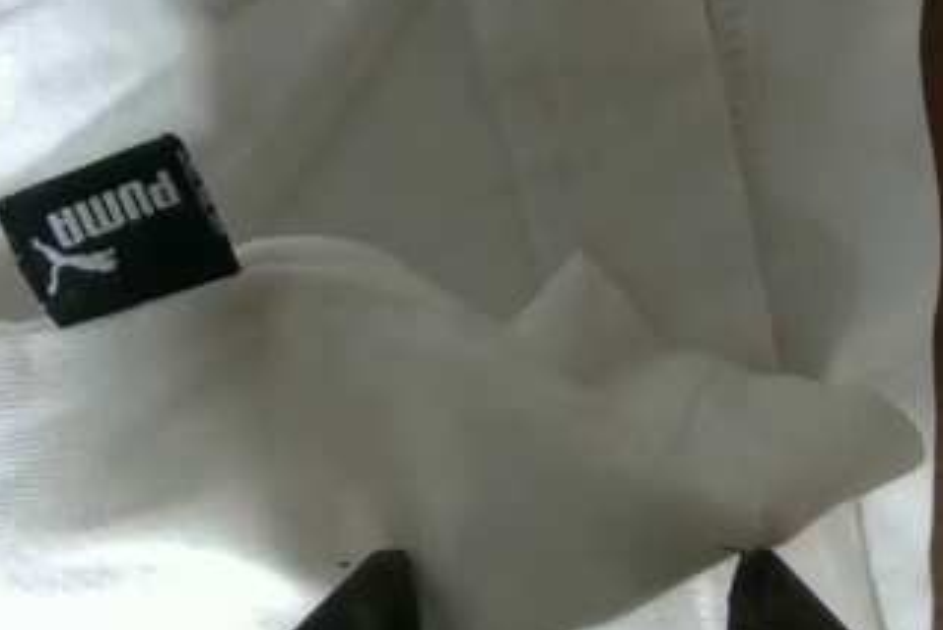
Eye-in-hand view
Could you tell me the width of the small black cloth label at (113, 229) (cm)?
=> 1.6
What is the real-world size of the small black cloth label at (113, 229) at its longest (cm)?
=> 2.3
